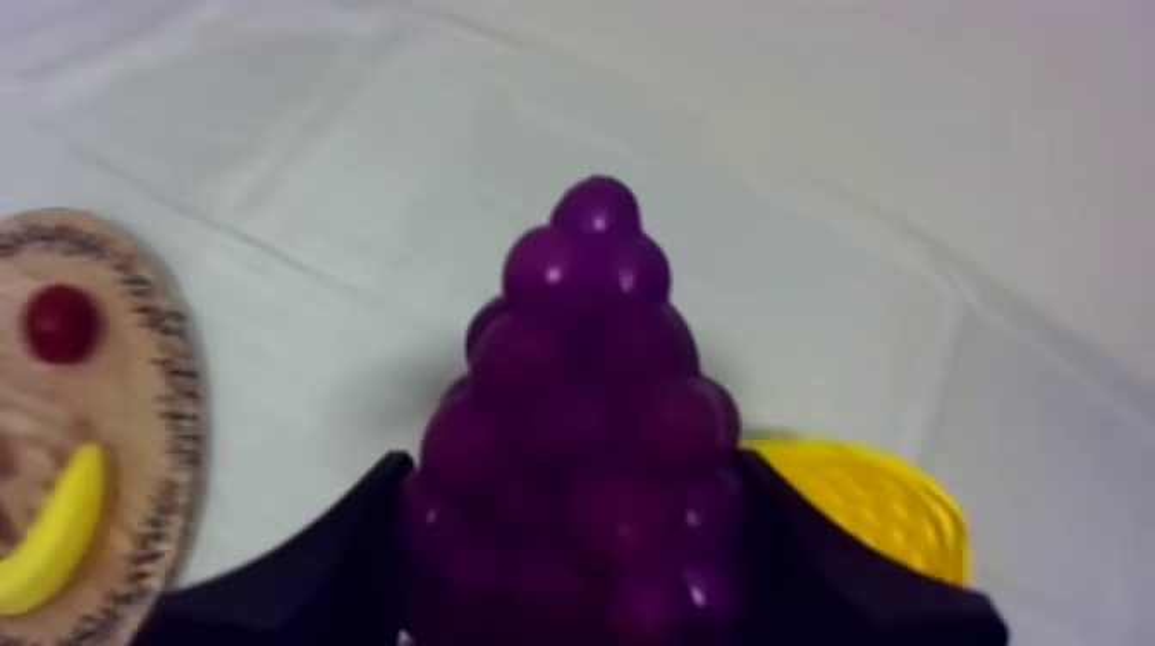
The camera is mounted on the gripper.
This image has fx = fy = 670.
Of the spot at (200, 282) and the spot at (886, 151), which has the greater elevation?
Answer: spot at (886, 151)
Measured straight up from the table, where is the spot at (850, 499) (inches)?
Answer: 2.5
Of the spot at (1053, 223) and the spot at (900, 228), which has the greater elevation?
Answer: spot at (1053, 223)
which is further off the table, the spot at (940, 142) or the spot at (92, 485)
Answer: spot at (940, 142)
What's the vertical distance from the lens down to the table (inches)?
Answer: 13.7
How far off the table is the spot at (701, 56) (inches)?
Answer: 1.2
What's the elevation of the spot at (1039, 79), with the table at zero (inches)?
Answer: 4.6
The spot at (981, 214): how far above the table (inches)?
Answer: 1.3
